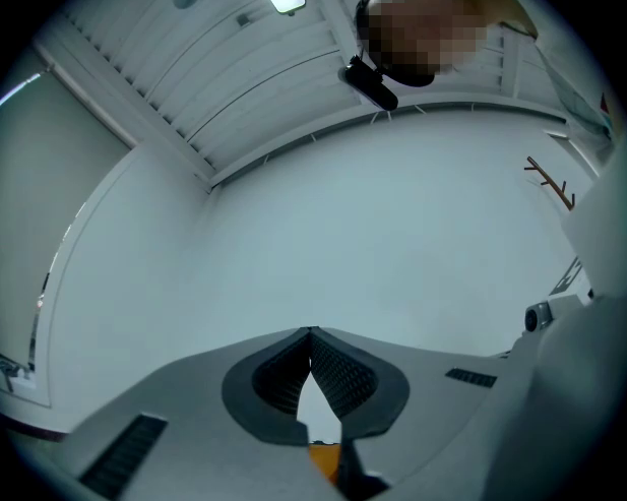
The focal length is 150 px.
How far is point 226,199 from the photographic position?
1.656 metres

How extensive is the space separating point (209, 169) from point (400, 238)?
2.447 meters

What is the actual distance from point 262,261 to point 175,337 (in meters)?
1.105

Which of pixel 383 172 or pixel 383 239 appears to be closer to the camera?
pixel 383 239

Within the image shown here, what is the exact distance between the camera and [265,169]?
1.616m

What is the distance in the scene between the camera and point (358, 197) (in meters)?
0.944

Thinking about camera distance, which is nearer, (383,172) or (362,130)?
(383,172)

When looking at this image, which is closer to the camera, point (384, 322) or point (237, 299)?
point (384, 322)

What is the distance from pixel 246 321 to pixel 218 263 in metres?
0.599

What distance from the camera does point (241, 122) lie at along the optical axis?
54.09 inches

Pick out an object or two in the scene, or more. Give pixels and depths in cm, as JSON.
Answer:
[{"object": "white wall", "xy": [370, 226], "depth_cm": 82.6}]

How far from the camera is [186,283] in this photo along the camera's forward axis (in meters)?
1.232

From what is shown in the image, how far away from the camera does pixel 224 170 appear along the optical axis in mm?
1718

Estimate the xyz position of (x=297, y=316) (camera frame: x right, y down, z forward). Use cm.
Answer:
(-8.3, 34.5, 75.8)

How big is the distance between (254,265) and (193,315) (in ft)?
2.364

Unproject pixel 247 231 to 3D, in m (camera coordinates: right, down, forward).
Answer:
(-0.553, -0.163, 1.219)

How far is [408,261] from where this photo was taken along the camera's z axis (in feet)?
2.186

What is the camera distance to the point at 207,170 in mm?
1746
